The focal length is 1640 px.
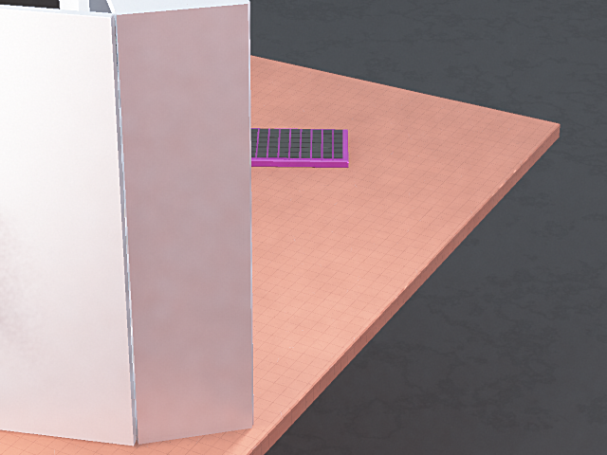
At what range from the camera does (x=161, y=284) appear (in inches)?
79.92

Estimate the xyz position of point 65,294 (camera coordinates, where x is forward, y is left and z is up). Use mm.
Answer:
(2034, 295, -83)

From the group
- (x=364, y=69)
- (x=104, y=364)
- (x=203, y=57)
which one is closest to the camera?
(x=203, y=57)

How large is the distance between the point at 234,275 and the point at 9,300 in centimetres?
28.4

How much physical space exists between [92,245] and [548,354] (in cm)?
171.9

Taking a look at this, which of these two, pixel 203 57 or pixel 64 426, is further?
pixel 64 426

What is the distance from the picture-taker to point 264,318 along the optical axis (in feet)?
7.899

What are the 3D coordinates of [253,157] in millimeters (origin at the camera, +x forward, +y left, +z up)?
(2839, 86, 121)

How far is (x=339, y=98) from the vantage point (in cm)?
309.3

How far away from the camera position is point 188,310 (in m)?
2.057

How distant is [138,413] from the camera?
211.4cm

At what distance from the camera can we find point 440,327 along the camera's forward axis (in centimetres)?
359.4

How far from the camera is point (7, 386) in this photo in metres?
2.120

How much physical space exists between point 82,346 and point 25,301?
0.091 m

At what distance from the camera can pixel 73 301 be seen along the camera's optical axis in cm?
203.7

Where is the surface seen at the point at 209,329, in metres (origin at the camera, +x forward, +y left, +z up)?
(2.079, 0.120, -0.130)

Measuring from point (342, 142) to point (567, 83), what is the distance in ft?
6.559

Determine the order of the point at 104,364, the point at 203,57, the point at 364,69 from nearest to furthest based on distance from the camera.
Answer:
1. the point at 203,57
2. the point at 104,364
3. the point at 364,69

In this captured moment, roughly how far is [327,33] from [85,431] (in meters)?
3.084

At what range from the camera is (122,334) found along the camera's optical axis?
80.57 inches

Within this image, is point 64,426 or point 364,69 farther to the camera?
point 364,69

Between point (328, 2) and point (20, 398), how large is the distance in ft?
10.979
